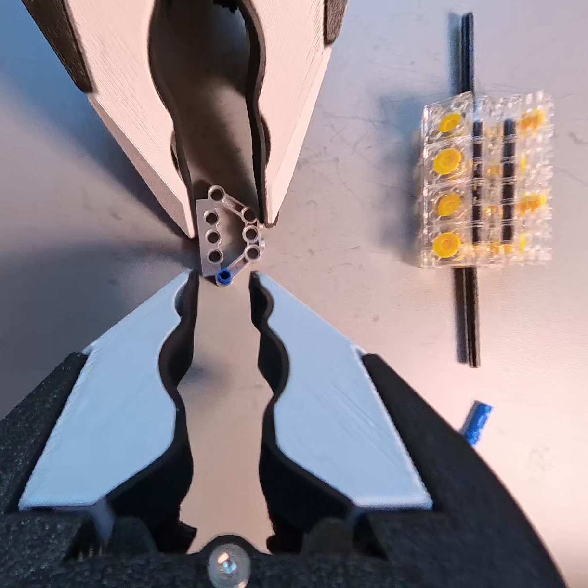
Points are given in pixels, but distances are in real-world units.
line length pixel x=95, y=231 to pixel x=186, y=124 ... 0.061 meters
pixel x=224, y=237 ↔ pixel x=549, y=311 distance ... 0.151 meters
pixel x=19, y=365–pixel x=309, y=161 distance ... 0.156 meters
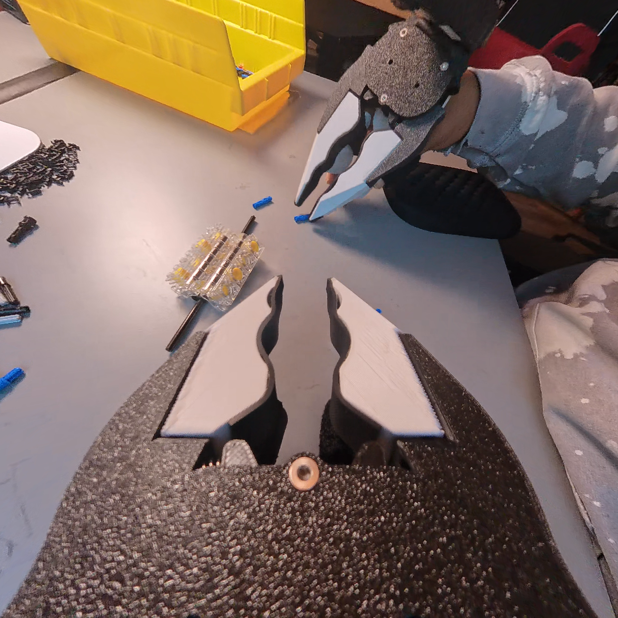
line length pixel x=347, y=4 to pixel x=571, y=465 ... 0.692 meters
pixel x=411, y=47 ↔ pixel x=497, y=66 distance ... 0.853 meters
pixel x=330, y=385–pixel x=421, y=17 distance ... 0.281 meters
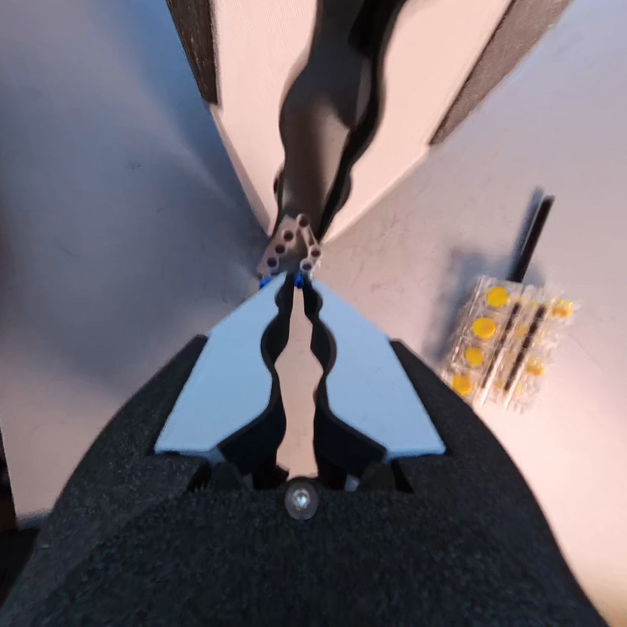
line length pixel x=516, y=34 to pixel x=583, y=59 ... 0.105 meters
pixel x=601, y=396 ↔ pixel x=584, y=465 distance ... 0.051 meters
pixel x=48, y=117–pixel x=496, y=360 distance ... 0.250 meters
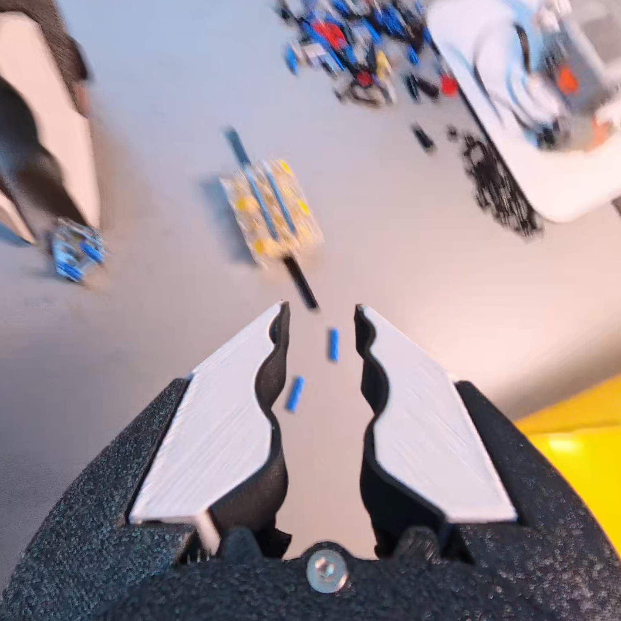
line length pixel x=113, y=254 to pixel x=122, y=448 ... 0.205 meters
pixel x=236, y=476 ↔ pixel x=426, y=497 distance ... 0.037 meters
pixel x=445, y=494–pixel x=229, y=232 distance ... 0.234 meters
